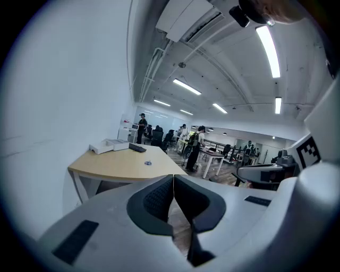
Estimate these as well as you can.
Query: which is deeper the desk at (122, 165) or point (160, 76)
Result: Point (160, 76)
Query: Farther one, point (161, 153) or point (153, 123)?
Result: Point (153, 123)
Query: How far is point (154, 88) from where the picture was taken? Report lengths in m.
Result: 4.81 meters
Query: What's the camera's distance to point (121, 110)? Report lengths in m.
Result: 1.98 meters
Query: Relative to point (193, 152), how far back does point (199, 93) sit? Report lengths in m.
Result: 0.48 meters
Query: What distance separates point (121, 110) from the desk at (122, 165)? Report lengths in m.
Result: 1.94 meters
